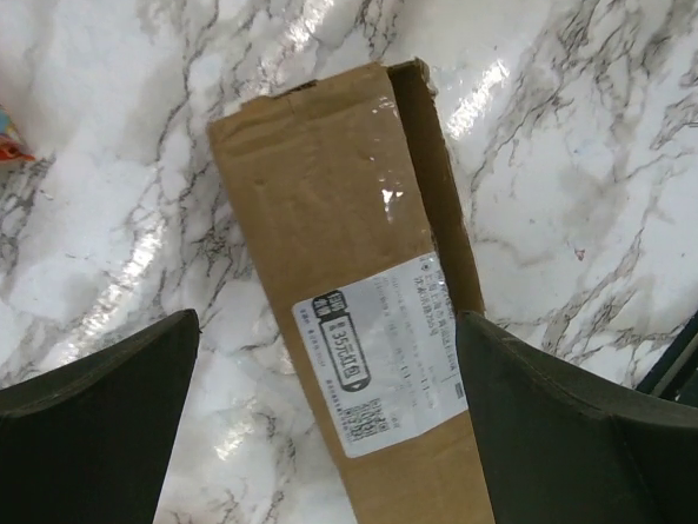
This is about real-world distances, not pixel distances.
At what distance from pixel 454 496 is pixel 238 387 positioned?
0.127 meters

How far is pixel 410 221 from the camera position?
0.184m

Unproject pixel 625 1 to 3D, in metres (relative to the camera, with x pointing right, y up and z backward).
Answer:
(0.161, 0.151, -0.267)

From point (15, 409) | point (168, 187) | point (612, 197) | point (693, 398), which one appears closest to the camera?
point (15, 409)

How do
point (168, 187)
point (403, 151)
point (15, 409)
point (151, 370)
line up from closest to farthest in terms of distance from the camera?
point (15, 409) → point (151, 370) → point (403, 151) → point (168, 187)

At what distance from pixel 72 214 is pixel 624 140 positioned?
1.040 ft

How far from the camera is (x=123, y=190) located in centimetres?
22.5

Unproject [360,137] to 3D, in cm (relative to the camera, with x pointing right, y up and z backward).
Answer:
(0.4, 4.6, -17.2)

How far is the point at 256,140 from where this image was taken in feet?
0.534

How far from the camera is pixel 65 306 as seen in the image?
0.229m

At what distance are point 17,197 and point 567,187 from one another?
0.300m

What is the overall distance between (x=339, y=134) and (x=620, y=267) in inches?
9.17

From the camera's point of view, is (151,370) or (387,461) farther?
(387,461)

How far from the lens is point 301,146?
16.7 cm

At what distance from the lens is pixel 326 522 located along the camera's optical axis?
0.952ft

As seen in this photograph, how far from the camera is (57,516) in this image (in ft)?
0.254

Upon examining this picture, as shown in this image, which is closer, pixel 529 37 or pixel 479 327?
pixel 479 327

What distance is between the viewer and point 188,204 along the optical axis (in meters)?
0.233

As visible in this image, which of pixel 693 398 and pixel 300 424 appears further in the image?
pixel 693 398

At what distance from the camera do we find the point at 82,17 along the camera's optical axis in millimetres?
207

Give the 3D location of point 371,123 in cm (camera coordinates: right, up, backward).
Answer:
(0.8, 5.2, -17.2)

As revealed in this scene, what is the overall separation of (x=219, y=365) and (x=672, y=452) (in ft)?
0.761

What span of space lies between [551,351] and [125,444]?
274 mm
